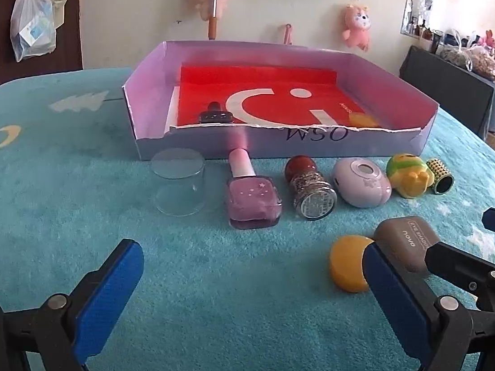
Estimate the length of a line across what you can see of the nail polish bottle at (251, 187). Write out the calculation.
Physical size: about 3.3 cm
Edges: (227, 189), (274, 186)
Apparent size = sqrt((274 - 227)^2 + (189 - 186)^2) = 47 px
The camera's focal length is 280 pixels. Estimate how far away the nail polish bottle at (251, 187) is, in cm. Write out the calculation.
Depth = focal length * physical size / apparent size = 280 * 3.3 / 47 = 19.7 cm
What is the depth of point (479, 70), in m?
1.077
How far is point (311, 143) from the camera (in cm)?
24.1
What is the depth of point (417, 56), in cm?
128.6
